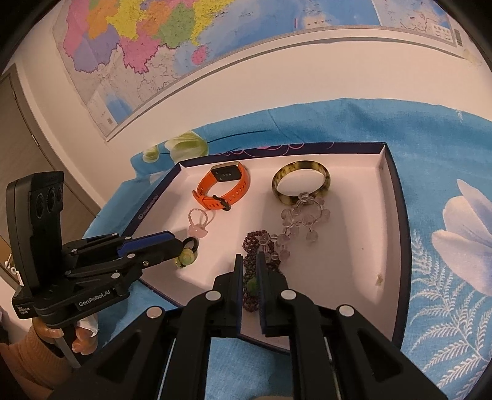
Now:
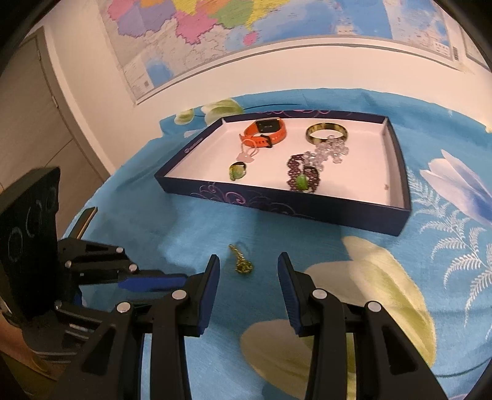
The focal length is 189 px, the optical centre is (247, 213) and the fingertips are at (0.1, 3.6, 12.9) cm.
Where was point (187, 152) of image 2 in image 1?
[141, 219]
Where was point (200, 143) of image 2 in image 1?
[155, 203]
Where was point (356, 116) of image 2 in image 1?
[340, 147]
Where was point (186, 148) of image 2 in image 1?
[140, 212]
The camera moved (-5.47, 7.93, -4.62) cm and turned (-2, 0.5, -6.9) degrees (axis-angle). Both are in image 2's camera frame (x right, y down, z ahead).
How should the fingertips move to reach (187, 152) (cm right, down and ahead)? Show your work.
Match in image 1: (141, 219)
Lens distortion: too large to triangulate
Depth by eye ~ 28.7 cm
Right of the camera ~ -9.9 cm
Down from the camera ~ -9.9 cm
From the fingertips = (right, down, depth) - fingertips = (-9.9, -9.9, 28.7) - (0.1, 3.6, 12.9) = (-10.0, -13.5, 15.8) cm
Between the fingers? no
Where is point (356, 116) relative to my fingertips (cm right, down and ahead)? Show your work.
Match in image 1: (340, 147)
Lens distortion: too large to triangulate
Depth by eye ~ 21.5 cm
Right of the camera ~ 15.8 cm
Down from the camera ~ -14.1 cm
From the fingertips = (right, down, depth) - fingertips = (15.8, -14.1, 21.5) - (0.1, 3.6, 12.9) = (15.7, -17.7, 8.6) cm
Between the fingers? no
